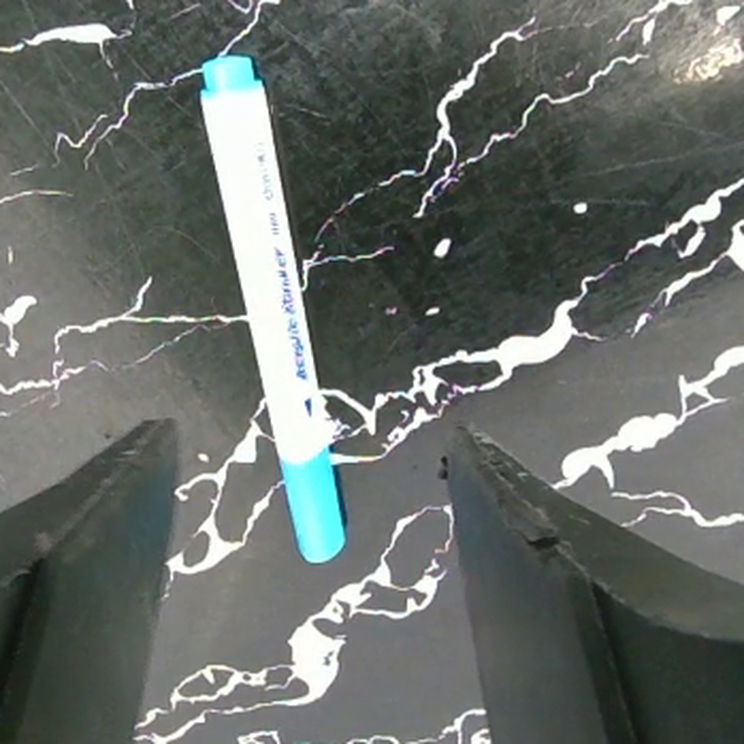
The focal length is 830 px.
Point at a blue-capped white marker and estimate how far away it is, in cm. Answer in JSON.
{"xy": [233, 96], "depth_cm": 16.9}
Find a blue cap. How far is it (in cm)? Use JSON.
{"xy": [310, 482], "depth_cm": 20.5}
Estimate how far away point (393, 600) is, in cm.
22.7
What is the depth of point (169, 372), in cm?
20.8
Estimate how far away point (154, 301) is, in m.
0.200
